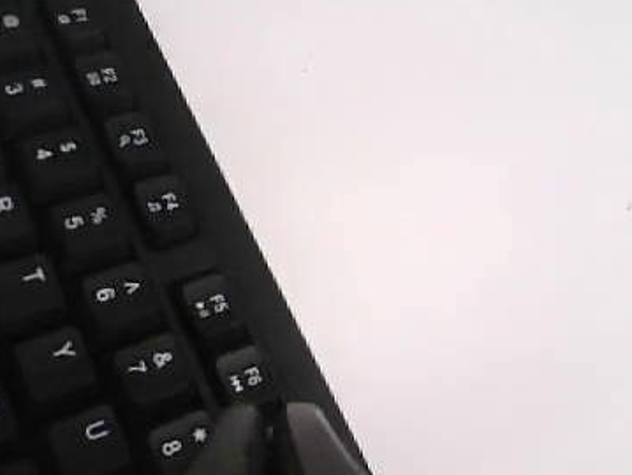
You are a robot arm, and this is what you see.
(1) the depth at pixel (x=622, y=219)?
Solution: It's about 29.5 cm away.
(2) Depth to pixel (x=191, y=382), please.
Solution: It's roughly 19.3 cm from the lens.
(3) I'm trying to tell which is farther from the camera, pixel (x=2, y=254) or pixel (x=361, y=160).
Solution: Pixel (x=361, y=160), it's more distant.
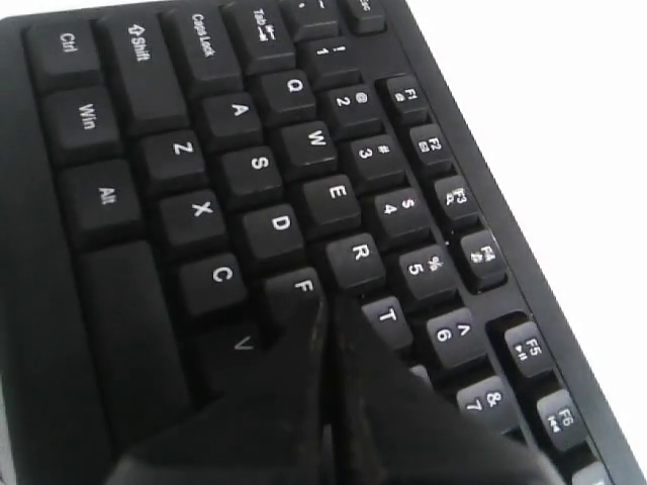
(4) the depth at pixel (x=38, y=344)?
Solution: It's about 11.6 cm away.
(5) Depth to pixel (x=409, y=124), please.
Solution: It's roughly 16.1 cm from the lens.
(6) I'm trying to tell which is farther from the camera, pixel (x=580, y=180) or pixel (x=528, y=409).
Solution: Pixel (x=580, y=180), it's more distant.
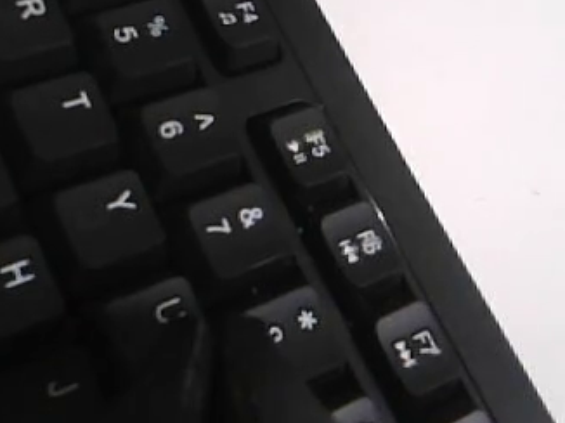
(7) the depth at pixel (x=49, y=137)?
Solution: It's about 13.4 cm away.
(8) Depth to pixel (x=307, y=229), please.
Solution: It's roughly 14.6 cm from the lens.
(9) I'm trying to tell which is farther from the camera, pixel (x=534, y=169) or pixel (x=90, y=309).
Solution: Pixel (x=534, y=169), it's more distant.
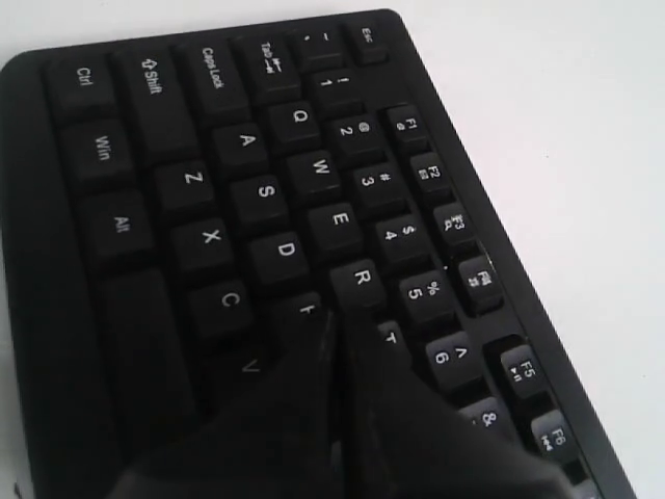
(10) the depth at pixel (x=424, y=372)?
Solution: It's about 14.4 cm away.
(11) Depth to pixel (x=36, y=278), please.
Solution: It's roughly 13.3 cm from the lens.
(12) I'm trying to tell which is farther from the camera, pixel (x=609, y=318) or pixel (x=282, y=334).
Solution: Pixel (x=609, y=318), it's more distant.
